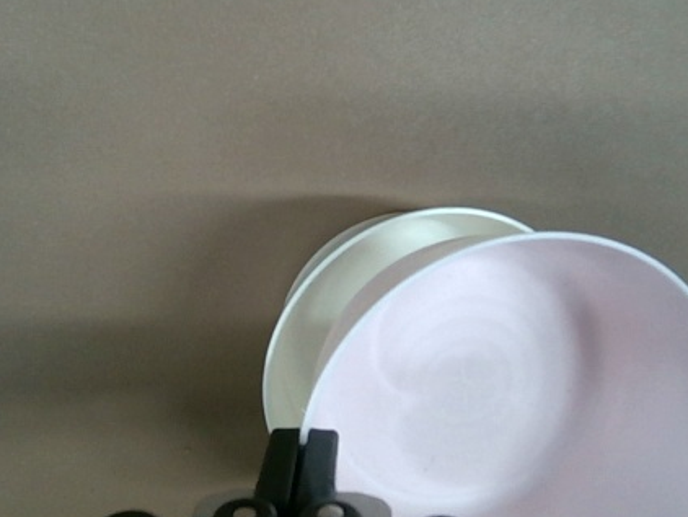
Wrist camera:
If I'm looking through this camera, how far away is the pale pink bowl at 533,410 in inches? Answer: 8.3
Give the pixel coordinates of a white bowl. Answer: 313,304
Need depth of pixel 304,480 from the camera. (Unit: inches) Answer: 5.3
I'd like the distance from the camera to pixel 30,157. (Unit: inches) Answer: 8.1
